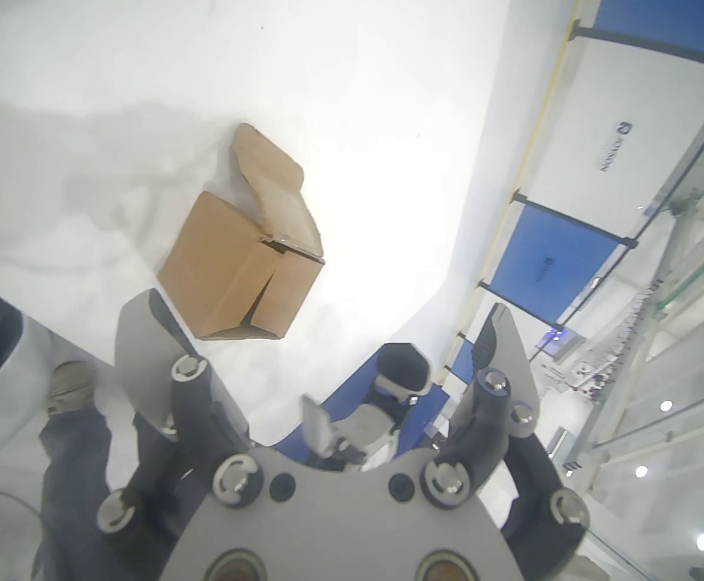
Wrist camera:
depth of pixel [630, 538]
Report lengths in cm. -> 385.8 centimeters.
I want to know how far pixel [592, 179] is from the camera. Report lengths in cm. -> 244.9 centimeters.
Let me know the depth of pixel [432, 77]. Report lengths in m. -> 0.324 meters.
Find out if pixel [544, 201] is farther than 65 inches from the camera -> Yes.
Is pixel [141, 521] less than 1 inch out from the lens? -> No.
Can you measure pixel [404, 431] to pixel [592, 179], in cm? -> 301.1 centimeters.
